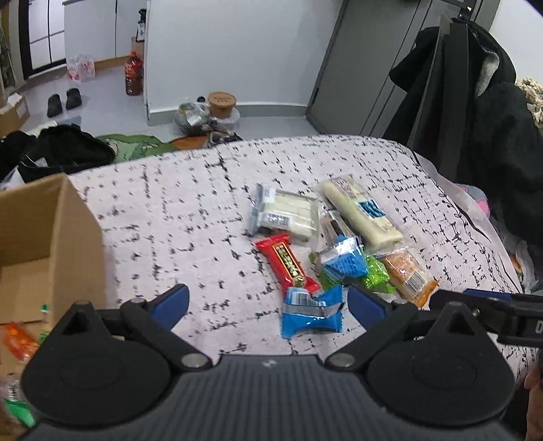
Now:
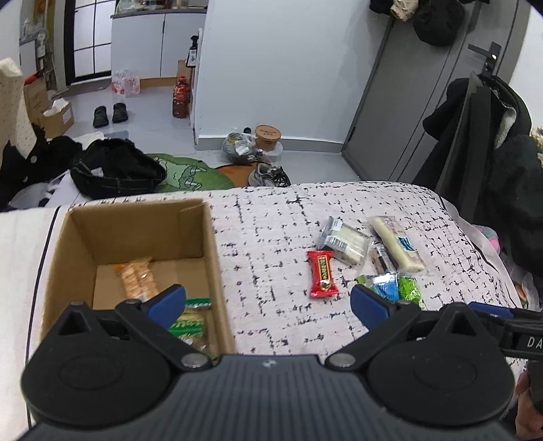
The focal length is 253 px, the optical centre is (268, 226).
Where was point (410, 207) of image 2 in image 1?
[374, 163]
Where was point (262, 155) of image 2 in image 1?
[217, 123]
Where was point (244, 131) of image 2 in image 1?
[198, 100]
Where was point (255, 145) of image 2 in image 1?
[209, 113]
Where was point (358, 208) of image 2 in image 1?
[303, 167]
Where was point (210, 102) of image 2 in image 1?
[160, 74]
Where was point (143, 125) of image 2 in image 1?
[97, 108]
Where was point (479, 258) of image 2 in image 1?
[466, 224]
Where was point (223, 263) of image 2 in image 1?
[119, 252]
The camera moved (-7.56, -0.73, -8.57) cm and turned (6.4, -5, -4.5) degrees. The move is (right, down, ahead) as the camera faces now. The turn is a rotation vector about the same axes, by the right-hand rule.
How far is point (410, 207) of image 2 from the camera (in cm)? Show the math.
Match in image 1: (374, 163)
Lens distortion: too large to triangulate
Estimated depth ≈ 46.2 cm
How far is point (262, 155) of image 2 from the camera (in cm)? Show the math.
Match in image 1: (217, 123)
Lens distortion: too large to triangulate
Estimated depth ≈ 126.0 cm
